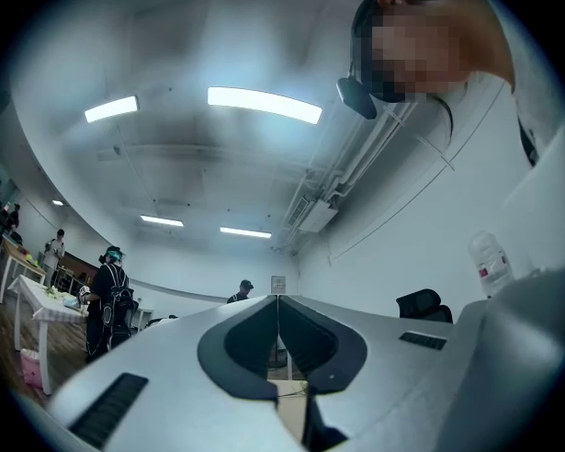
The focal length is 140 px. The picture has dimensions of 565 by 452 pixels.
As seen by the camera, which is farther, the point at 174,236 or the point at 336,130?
the point at 174,236

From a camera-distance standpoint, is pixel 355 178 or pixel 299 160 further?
pixel 299 160

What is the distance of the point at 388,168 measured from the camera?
1.776 meters

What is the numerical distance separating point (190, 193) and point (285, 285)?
395.4 cm

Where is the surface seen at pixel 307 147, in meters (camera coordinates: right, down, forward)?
(0.449, -1.427, 2.295)

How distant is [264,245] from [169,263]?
3.228 meters

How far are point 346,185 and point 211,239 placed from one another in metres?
4.375

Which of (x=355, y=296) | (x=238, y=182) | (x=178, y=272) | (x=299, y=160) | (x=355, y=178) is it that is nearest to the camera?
(x=355, y=178)

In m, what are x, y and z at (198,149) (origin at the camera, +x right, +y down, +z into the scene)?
(-1.501, -1.384, 2.084)

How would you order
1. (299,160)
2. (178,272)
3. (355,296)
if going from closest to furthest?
(355,296), (299,160), (178,272)

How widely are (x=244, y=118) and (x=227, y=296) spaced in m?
4.457

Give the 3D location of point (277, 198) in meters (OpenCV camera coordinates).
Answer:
(-0.109, -0.645, 3.238)

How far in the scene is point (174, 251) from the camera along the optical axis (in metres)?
3.850

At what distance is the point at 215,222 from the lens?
3.896 m

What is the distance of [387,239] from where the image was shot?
5.730 feet

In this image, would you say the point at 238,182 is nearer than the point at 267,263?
Yes

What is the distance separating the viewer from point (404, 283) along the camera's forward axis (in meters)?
1.355

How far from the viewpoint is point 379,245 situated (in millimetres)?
1861

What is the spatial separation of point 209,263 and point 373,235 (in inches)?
175.58

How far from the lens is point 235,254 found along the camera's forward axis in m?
4.482

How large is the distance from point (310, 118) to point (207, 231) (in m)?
4.316

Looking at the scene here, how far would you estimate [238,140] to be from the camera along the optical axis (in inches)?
83.87

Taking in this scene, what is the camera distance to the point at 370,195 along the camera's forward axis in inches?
84.11
